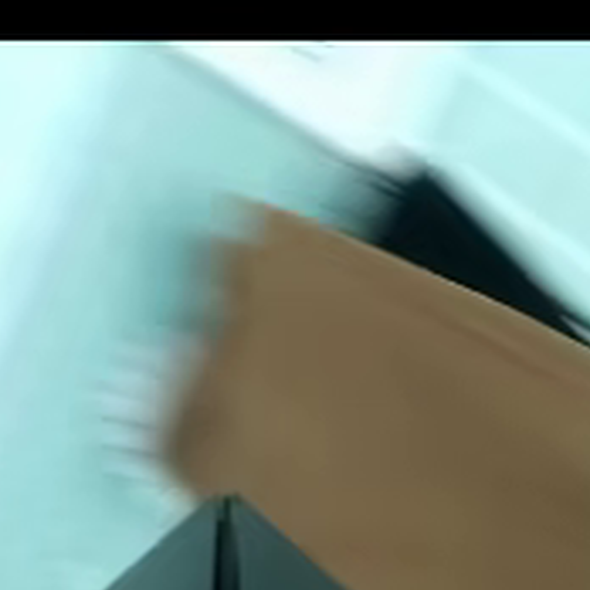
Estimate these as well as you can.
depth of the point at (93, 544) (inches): 19.2
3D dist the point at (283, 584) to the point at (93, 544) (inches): 15.4
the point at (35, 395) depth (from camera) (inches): 19.4
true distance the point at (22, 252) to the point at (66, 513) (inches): 6.8
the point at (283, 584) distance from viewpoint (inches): 5.4
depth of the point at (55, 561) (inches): 19.4
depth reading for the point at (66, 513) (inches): 19.4
